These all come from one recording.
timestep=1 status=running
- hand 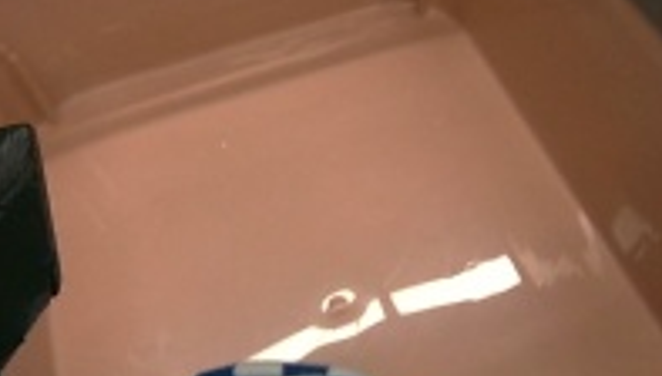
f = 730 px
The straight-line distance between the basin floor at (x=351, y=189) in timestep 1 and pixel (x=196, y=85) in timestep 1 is 8 cm.
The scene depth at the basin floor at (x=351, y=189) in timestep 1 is 26 cm.
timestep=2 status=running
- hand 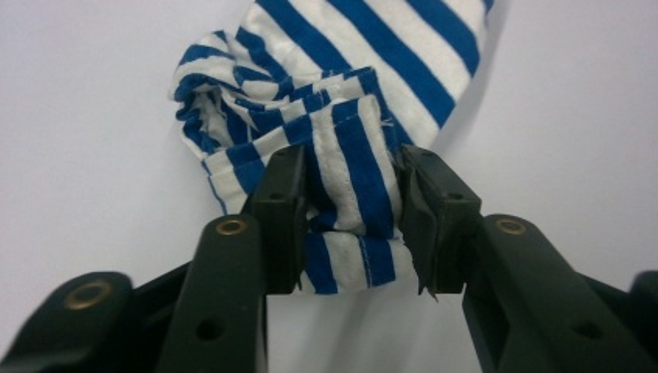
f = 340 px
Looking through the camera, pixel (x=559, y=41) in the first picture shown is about 22 cm away.
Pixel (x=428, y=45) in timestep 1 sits 29 cm from the camera.
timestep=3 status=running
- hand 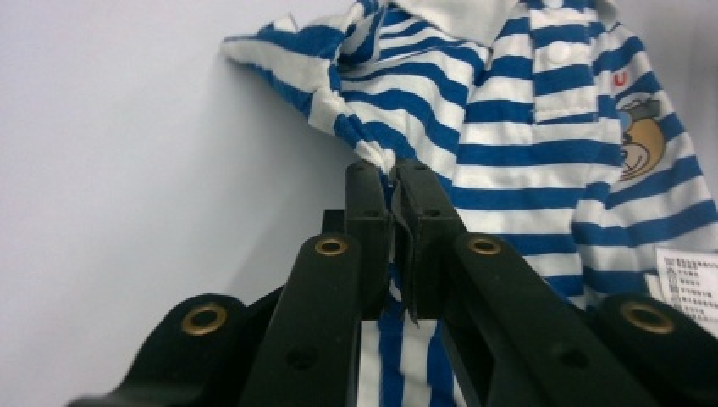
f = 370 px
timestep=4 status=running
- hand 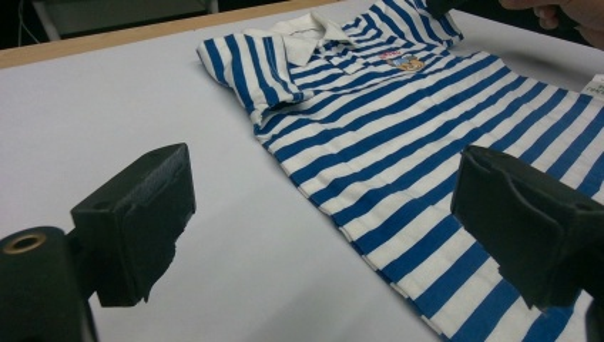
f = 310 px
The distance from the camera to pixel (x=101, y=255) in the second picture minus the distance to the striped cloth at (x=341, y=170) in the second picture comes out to 3 cm.
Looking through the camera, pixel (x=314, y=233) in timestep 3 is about 16 cm away.
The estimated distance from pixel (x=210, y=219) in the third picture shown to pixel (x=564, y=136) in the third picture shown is 18 cm.
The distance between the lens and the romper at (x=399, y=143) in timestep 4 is 22 cm.
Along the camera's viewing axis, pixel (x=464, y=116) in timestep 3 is 19 cm out.
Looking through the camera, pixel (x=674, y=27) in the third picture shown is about 25 cm away.
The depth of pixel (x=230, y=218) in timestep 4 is 17 cm.
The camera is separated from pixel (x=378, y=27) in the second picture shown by 11 cm.
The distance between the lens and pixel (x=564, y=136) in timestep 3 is 19 cm.
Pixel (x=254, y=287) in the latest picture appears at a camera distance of 14 cm.
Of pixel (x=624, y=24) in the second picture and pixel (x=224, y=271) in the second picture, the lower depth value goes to pixel (x=224, y=271) in the second picture.
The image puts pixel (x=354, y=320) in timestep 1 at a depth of 23 cm.
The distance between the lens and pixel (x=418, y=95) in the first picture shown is 28 cm.
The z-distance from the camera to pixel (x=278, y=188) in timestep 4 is 18 cm.
